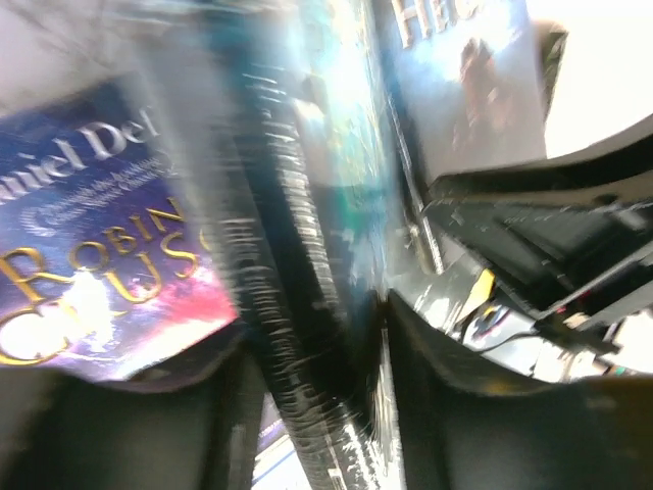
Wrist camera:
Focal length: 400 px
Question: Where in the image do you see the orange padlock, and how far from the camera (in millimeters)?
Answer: I don't see the orange padlock anywhere in the frame.

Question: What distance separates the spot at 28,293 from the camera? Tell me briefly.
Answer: Approximately 165 millimetres.

